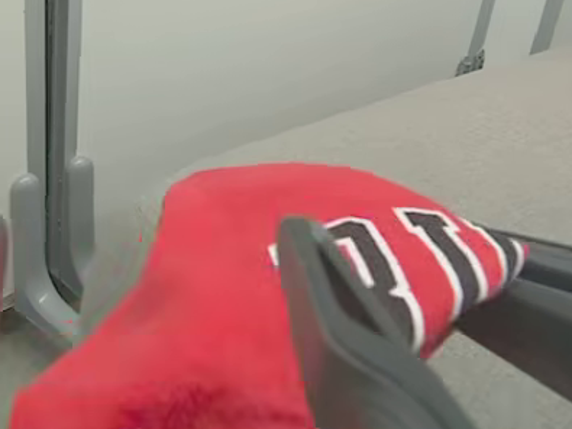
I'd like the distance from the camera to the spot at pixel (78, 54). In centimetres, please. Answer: 77.0
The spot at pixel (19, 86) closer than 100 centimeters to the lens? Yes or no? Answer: yes
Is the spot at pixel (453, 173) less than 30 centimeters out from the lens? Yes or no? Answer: no
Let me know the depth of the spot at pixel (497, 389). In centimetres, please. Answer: 42.5
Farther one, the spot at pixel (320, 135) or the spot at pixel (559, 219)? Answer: spot at pixel (320, 135)
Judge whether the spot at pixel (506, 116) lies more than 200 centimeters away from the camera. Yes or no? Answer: no
